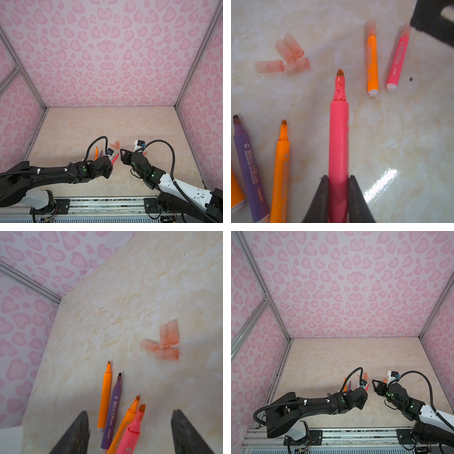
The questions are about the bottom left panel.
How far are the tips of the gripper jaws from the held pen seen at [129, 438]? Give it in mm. 69
